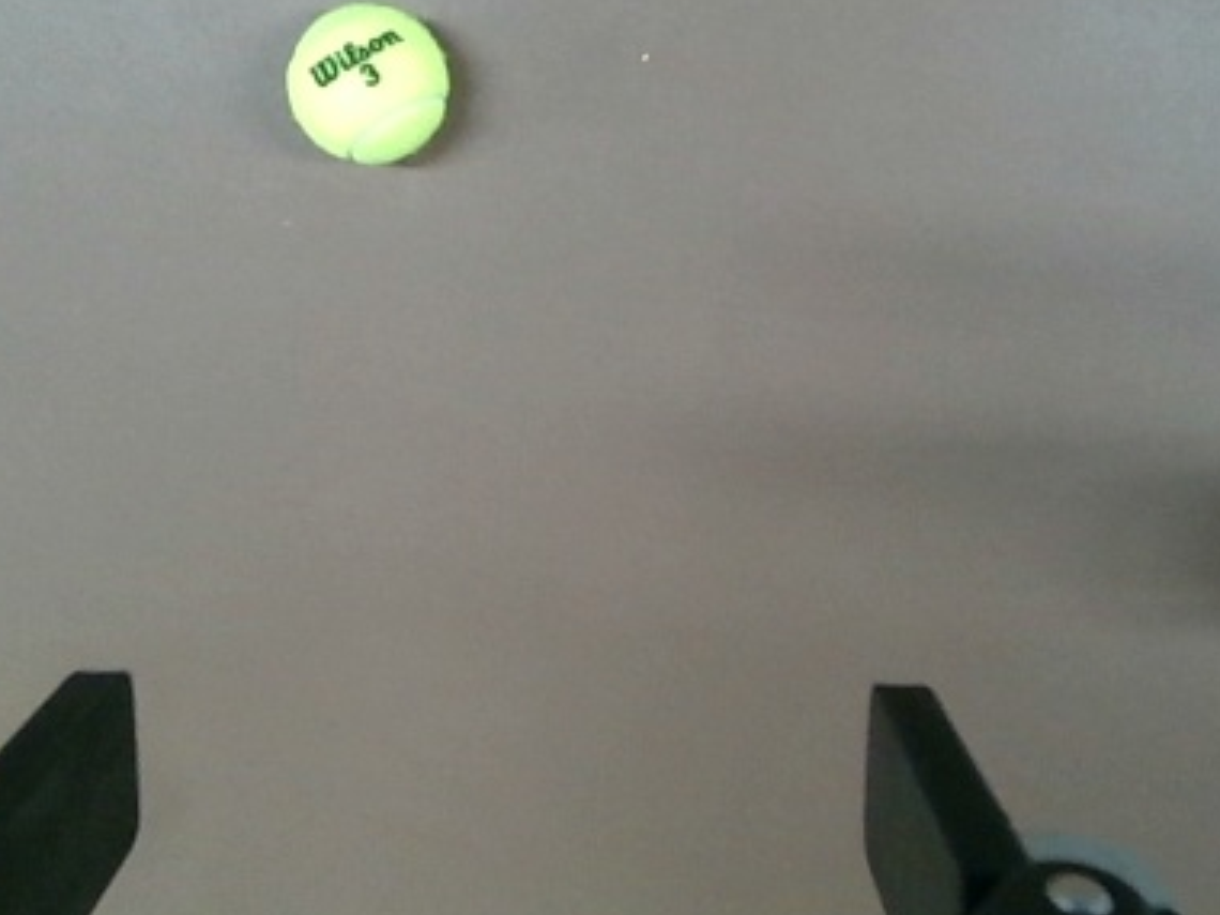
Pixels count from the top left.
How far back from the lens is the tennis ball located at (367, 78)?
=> It's 51.3 centimeters away.
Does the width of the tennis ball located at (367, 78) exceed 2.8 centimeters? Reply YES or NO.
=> YES
